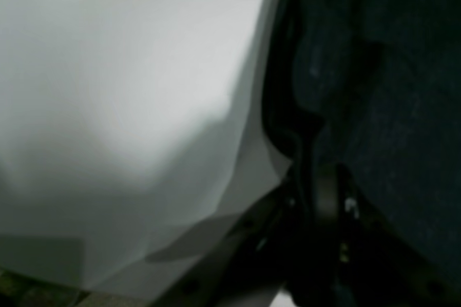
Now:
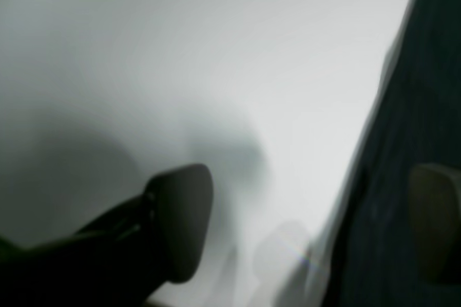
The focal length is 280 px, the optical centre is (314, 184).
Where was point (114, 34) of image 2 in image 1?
out of view
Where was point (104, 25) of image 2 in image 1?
out of view
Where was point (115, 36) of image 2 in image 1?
out of view
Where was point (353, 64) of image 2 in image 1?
out of view
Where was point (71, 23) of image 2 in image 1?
out of view
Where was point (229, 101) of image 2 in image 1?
out of view
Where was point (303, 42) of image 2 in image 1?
out of view
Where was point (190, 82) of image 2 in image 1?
out of view
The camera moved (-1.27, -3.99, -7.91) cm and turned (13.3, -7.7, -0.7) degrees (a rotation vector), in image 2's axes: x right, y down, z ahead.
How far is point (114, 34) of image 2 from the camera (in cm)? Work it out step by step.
Match in image 1: out of view, so can't triangulate
Estimated depth: about 18.4 cm
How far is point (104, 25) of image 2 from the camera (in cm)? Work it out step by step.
Match in image 1: out of view, so can't triangulate
Estimated depth: about 18.3 cm
